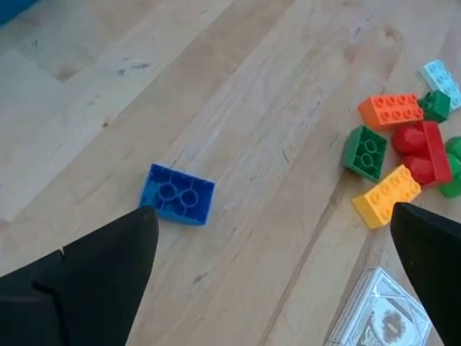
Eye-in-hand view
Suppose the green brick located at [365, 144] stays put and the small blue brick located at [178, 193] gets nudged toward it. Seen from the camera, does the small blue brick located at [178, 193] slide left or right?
Right
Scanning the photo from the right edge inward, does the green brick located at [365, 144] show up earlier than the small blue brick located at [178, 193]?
Yes
